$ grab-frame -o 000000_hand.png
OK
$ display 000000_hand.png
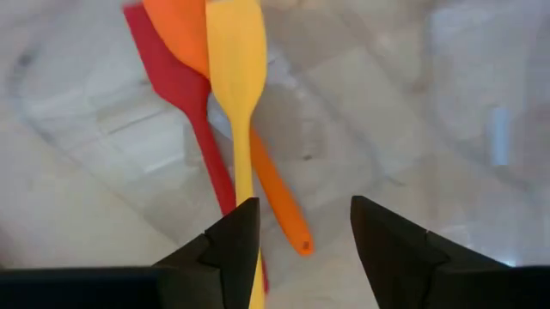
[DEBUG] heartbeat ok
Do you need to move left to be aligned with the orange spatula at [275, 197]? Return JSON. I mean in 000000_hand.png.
{"value": true}
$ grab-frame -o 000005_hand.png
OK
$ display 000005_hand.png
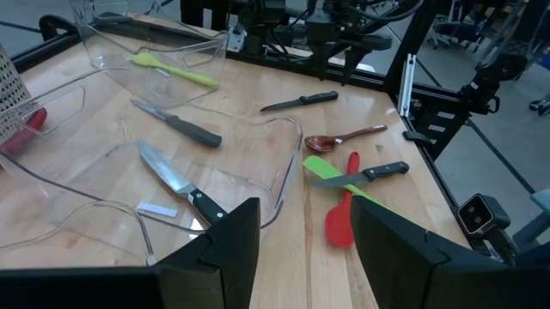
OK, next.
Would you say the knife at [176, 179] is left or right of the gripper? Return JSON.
{"value": "left"}
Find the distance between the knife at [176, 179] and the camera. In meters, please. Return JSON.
{"value_m": 0.331}
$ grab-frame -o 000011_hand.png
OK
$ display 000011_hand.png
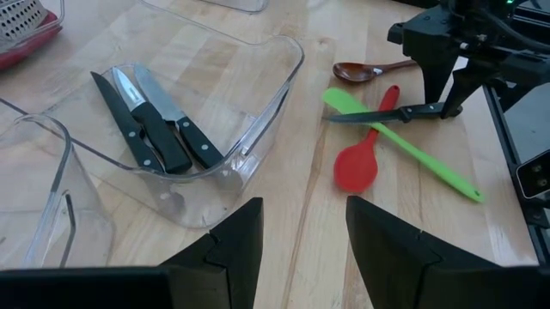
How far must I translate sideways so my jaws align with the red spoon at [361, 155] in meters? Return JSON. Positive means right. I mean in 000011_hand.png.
{"right_m": 0.075}
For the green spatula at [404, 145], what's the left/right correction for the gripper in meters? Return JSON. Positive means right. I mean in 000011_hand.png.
{"right_m": 0.127}
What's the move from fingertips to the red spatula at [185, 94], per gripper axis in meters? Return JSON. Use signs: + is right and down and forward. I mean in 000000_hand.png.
{"right_m": -0.067, "down_m": -0.033, "forward_m": 0.078}
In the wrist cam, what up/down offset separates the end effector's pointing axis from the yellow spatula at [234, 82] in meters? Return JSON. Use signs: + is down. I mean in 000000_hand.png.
{"down_m": -0.043}
